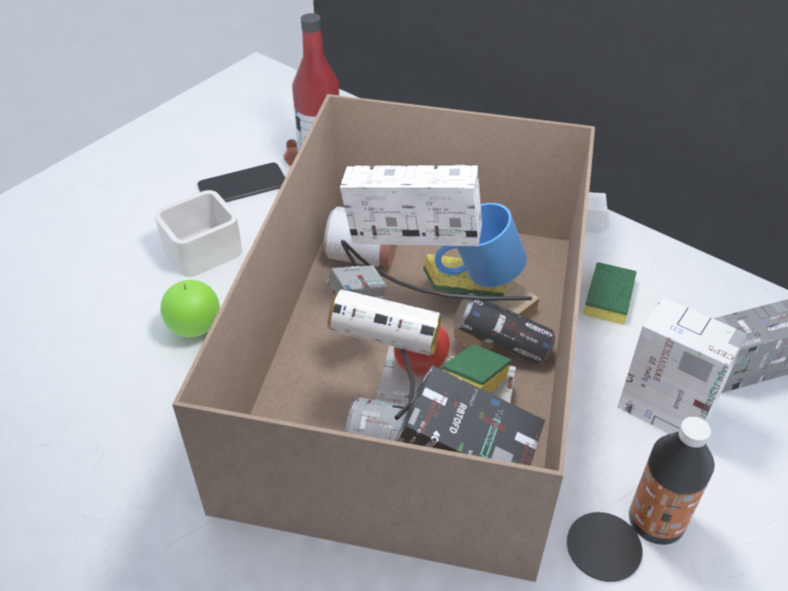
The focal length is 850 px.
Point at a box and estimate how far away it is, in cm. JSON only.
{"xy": [413, 204], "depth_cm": 110.0}
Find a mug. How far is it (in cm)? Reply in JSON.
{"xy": [492, 254], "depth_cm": 114.2}
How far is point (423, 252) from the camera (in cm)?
135.8
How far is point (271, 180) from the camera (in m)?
1.479
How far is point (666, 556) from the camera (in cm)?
99.3
